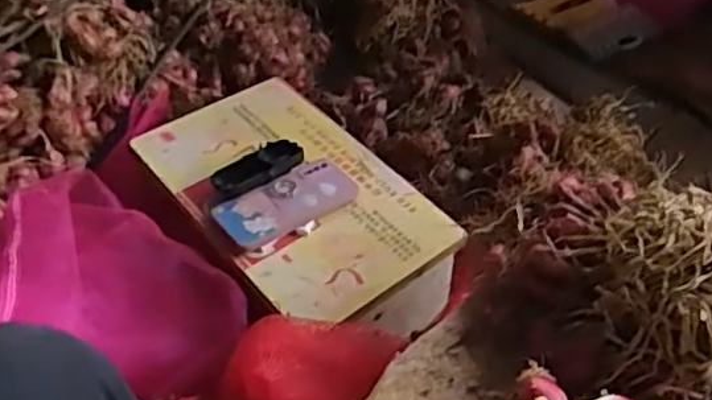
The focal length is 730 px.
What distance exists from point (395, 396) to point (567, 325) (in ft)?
0.49

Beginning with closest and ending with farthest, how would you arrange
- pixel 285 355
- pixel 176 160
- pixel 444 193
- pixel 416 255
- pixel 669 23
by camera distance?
pixel 285 355
pixel 416 255
pixel 176 160
pixel 444 193
pixel 669 23

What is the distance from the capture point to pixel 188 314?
2.695 feet

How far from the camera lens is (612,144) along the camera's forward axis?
3.531 feet

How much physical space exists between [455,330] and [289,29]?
2.695 ft

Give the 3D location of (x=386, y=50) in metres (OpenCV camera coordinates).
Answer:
(0.057, -0.279, 1.374)

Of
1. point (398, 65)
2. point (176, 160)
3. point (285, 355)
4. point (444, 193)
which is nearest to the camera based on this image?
point (285, 355)

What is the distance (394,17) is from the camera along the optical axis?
136.2 cm

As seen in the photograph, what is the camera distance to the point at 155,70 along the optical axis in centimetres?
112.9

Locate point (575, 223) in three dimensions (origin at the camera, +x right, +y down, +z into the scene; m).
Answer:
(0.174, 0.019, 0.573)

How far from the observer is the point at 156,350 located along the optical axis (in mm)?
808

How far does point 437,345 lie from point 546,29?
117.8cm

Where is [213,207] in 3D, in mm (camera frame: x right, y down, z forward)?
(-169, 10, 888)

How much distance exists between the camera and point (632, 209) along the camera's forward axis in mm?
552

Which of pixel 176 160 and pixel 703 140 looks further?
pixel 703 140

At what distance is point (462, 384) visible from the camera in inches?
23.06

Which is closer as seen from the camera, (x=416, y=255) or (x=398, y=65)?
(x=416, y=255)

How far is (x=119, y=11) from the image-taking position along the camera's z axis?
3.596ft

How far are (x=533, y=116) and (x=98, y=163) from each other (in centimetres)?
63.7

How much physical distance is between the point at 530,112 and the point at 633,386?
26.61 inches

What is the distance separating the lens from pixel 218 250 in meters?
0.86

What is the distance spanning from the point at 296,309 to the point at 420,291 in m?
0.19

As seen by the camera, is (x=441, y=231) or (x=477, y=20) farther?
(x=477, y=20)
